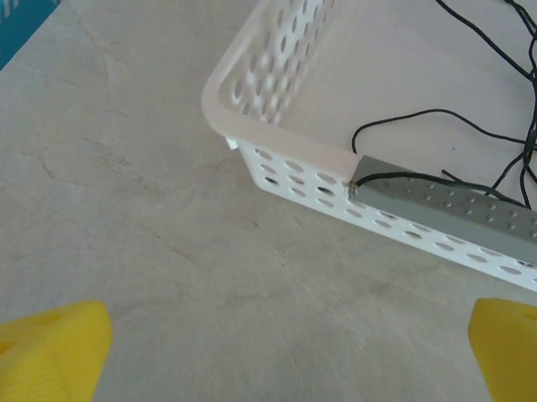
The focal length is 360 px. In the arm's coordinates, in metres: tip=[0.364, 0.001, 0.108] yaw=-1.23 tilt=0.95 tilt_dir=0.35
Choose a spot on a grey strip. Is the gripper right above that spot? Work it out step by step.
Grey strip: pixel (474, 215)
Where the gripper would land: (292, 345)
Offset right in the picture ≈ 0.056 m
Offset up in the picture ≈ 0.030 m
Picture right, in the arm's axes = (cos(yaw), sin(yaw)) = (cos(-1.23), sin(-1.23)) = (0.334, -0.942)
Picture up, in the arm's axes = (-sin(yaw), cos(yaw)) = (0.942, 0.334)
Move = offset right × picture right + offset up × picture up = 0.056 × (0.334, -0.942) + 0.030 × (0.942, 0.334) = (0.047, -0.043) m
Goal = tip + move = (0.364, 0.001) + (0.047, -0.043) = (0.411, -0.042) m
Length of the move = √(0.047² + (-0.043)²) = 0.064 m
Lined up (within 0.02 m)? 0.064 ≥ 0.02, so no
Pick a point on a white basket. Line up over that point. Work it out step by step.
White basket: pixel (265, 128)
Where the gripper would land: (292, 345)
Offset right in the picture ≈ -0.008 m
Offset up in the picture ≈ 0.065 m
Picture right, in the arm's axes = (cos(yaw), sin(yaw)) = (cos(-1.23), sin(-1.23)) = (0.334, -0.942)
Picture up, in the arm's axes = (-sin(yaw), cos(yaw)) = (0.942, 0.334)
Move = offset right × picture right + offset up × picture up = -0.008 × (0.334, -0.942) + 0.065 × (0.942, 0.334) = (0.059, 0.029) m
Goal = tip + move = (0.364, 0.001) + (0.059, 0.029) = (0.423, 0.030) m
Length of the move = √(0.059² + 0.029²) = 0.066 m
Lined up to begin with (within 0.02 m)? 0.066 ≥ 0.02, so no
